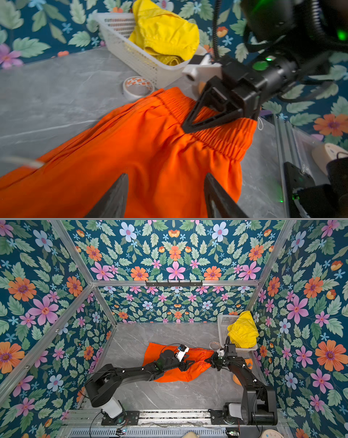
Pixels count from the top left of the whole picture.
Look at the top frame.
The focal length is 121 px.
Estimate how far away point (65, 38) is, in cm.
40.5
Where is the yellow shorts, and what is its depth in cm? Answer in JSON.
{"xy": [165, 36], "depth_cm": 42.9}
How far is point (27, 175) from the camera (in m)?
0.175
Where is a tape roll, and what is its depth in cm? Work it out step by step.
Position in the image: (138, 87)
Edge pixels: (122, 92), (150, 81)
Apparent size = √((150 - 122)² + (92 - 81)²) = 30 px
Actual size ≈ 9.3 cm
Depth = focal length · actual size / apparent size = 121 · 9.3 / 30 = 37.5 cm
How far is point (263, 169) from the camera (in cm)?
31.2
